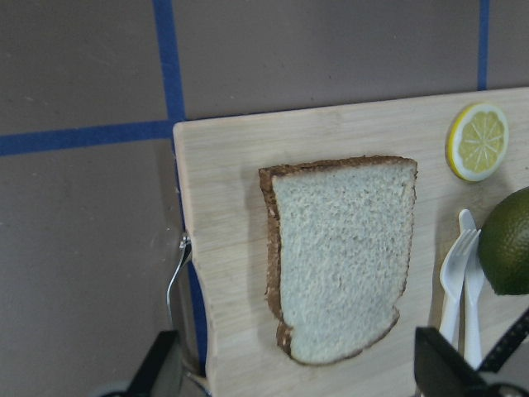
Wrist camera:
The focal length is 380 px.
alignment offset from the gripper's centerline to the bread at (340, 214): Right 1.4 inches; up 1.6 inches.
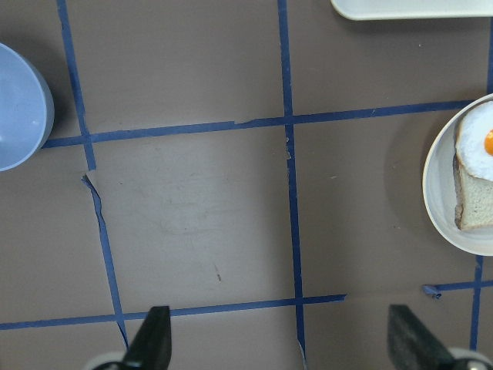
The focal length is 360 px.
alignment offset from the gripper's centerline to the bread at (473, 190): Right 10.1 inches; up 0.9 inches.
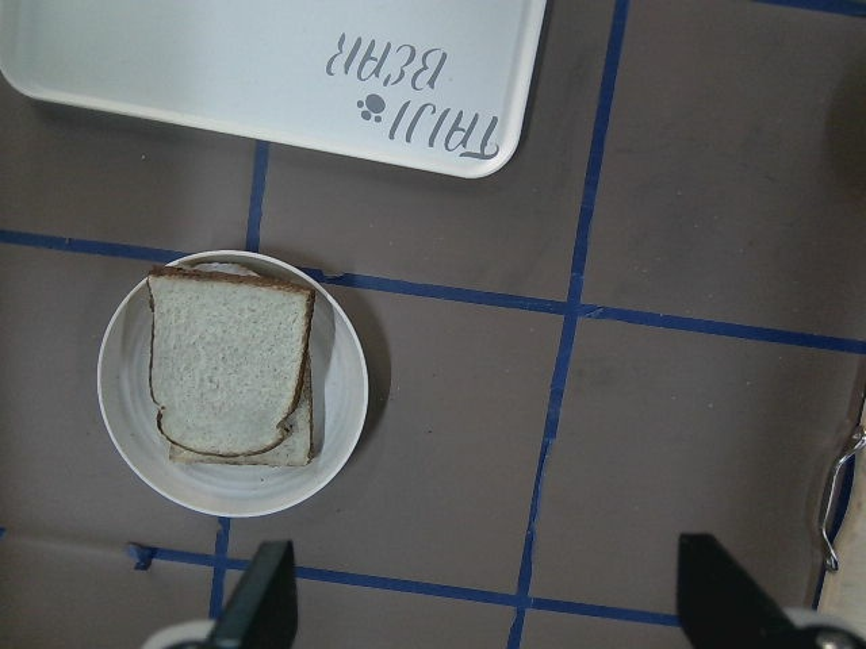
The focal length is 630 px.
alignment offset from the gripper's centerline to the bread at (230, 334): Left 6.2 inches; up 1.0 inches.
